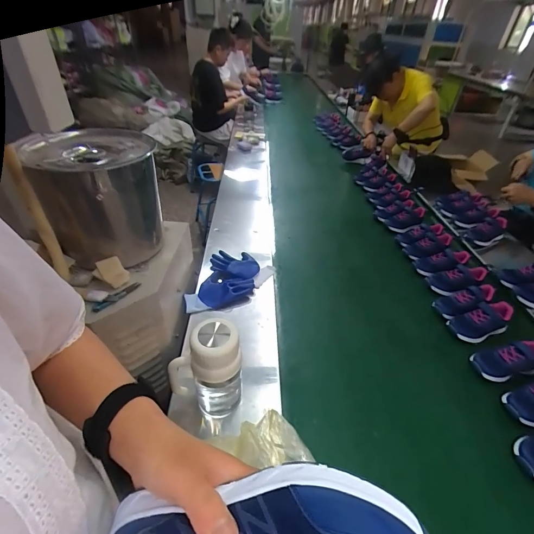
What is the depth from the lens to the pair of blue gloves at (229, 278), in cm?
96.8
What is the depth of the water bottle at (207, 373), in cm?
60.7
